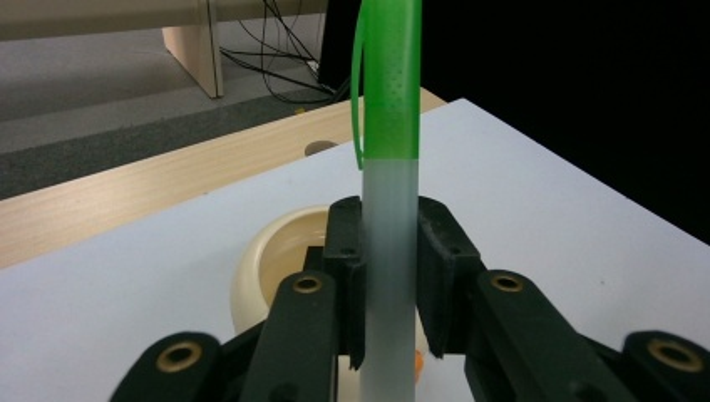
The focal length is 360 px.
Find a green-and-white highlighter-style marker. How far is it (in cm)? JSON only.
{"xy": [387, 36], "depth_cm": 8.8}
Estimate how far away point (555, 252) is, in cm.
34.4
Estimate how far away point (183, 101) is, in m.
1.600
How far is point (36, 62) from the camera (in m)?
1.648
